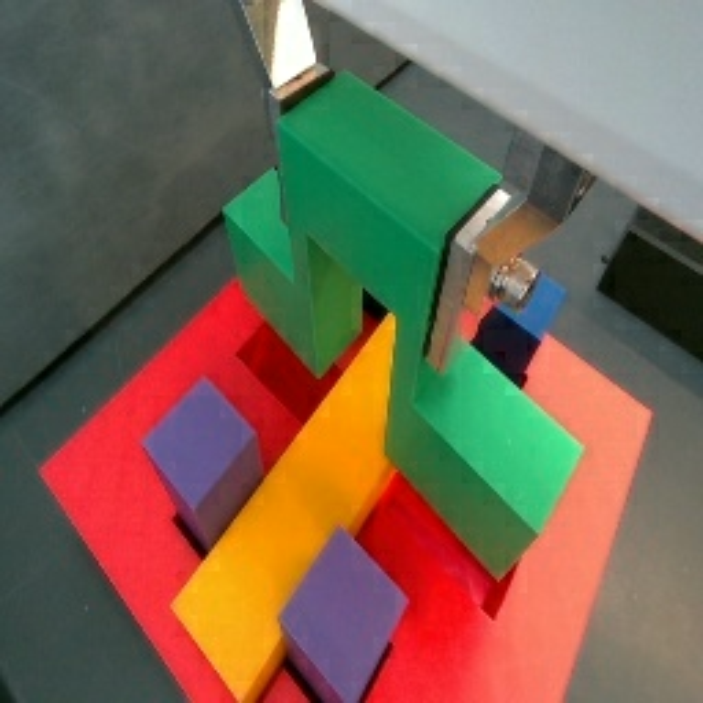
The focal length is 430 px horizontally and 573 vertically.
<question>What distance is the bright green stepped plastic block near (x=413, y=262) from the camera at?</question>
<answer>roughly 11.5cm</answer>
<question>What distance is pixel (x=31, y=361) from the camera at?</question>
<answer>roughly 28.5cm</answer>
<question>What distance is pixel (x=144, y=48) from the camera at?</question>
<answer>roughly 32.3cm</answer>
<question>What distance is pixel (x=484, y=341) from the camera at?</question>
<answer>roughly 21.0cm</answer>
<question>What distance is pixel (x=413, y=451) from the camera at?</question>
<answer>roughly 16.9cm</answer>
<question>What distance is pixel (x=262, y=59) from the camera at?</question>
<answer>roughly 13.1cm</answer>
